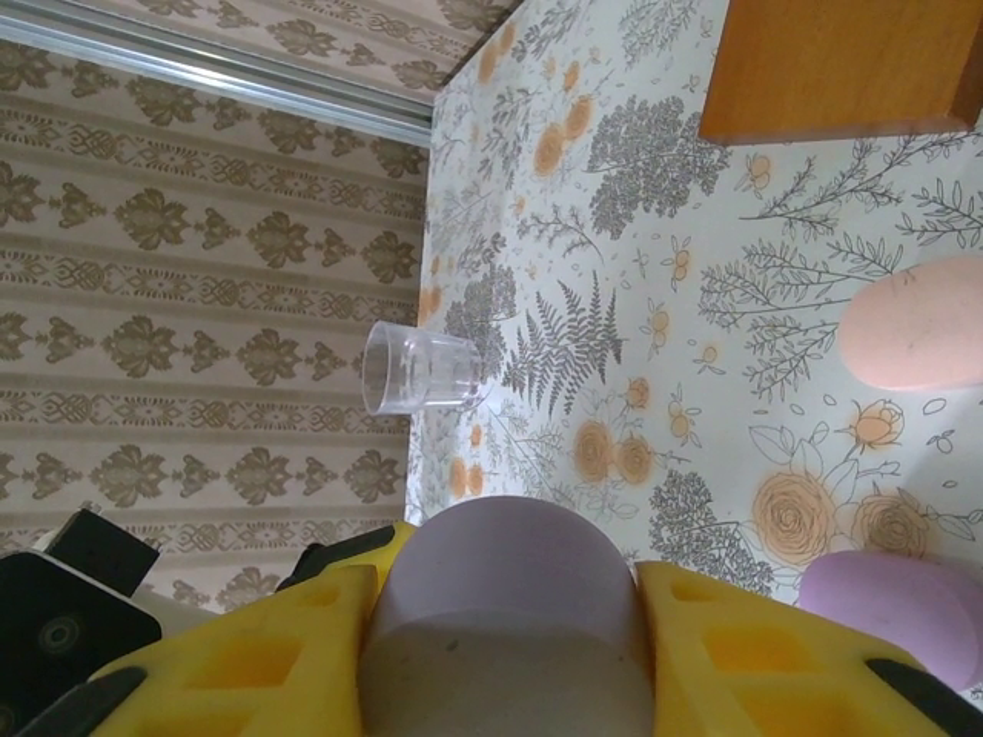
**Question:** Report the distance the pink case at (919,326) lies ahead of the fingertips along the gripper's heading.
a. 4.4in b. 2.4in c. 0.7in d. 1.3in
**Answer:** a

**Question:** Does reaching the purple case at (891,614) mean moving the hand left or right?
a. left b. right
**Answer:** b

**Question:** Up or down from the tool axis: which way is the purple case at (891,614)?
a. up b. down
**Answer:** b

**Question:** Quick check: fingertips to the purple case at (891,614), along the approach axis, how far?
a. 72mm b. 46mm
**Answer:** a

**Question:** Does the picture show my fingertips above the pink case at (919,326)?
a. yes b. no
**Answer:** b

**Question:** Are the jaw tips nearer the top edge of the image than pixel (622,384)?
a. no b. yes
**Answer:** a

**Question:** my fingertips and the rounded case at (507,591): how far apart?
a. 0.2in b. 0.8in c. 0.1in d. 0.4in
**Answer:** b

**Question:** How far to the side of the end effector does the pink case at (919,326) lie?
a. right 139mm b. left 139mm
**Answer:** a

